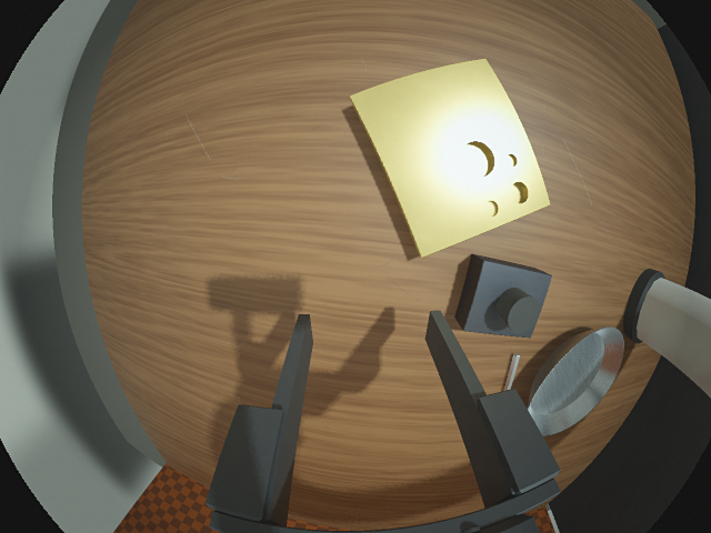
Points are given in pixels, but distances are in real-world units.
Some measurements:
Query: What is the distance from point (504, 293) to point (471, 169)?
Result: 8 cm
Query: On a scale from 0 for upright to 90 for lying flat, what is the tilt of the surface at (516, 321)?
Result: 89 deg
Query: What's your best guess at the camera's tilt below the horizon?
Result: 76 deg
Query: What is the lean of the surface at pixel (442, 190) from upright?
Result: 90 deg
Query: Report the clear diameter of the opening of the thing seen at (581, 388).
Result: 13 cm
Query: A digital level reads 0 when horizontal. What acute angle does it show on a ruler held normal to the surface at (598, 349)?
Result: 89 deg
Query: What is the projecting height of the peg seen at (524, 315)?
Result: 2 cm
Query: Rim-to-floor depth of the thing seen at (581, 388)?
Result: 2 cm
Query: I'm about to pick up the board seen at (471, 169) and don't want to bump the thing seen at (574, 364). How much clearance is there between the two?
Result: 12 cm
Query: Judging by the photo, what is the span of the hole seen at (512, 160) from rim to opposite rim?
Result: 1 cm
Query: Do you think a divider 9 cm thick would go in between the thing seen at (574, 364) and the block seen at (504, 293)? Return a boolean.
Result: False
